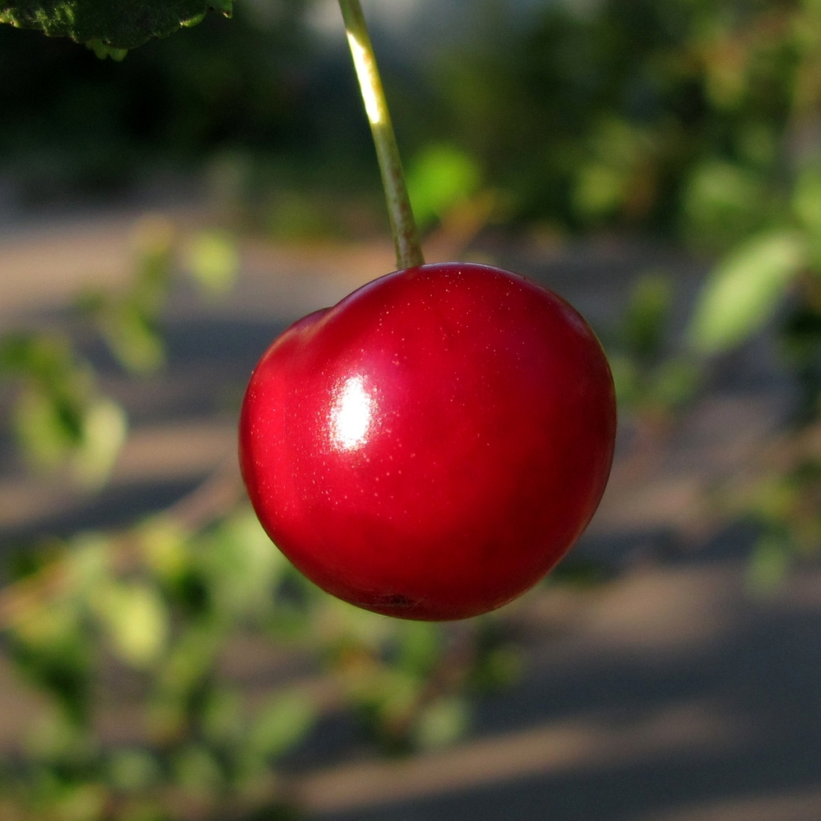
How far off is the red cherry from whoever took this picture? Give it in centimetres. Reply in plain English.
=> The estimated depth of the red cherry from the camera is 8.9 centimetres.
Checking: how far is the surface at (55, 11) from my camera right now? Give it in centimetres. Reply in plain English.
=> From the viewpoint of this photo, the surface at (55, 11) is 8.5 centimetres away.
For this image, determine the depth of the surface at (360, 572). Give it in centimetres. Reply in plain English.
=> Relative to the camera, the surface at (360, 572) sits at a depth of 9.1 centimetres.
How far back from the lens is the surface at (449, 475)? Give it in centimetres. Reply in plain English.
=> The surface at (449, 475) appears at a camera distance of 8.9 centimetres.
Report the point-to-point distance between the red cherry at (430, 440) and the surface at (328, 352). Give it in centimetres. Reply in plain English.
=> The red cherry at (430, 440) and the surface at (328, 352) sit about 0.8 centimetres from each other.
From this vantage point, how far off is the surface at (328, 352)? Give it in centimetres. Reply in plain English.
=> The distance from the camera to the surface at (328, 352) is 9.1 centimetres.
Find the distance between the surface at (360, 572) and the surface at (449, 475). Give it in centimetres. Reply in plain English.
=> The surface at (449, 475) lies at a distance from the surface at (360, 572) of about 0.8 centimetres.
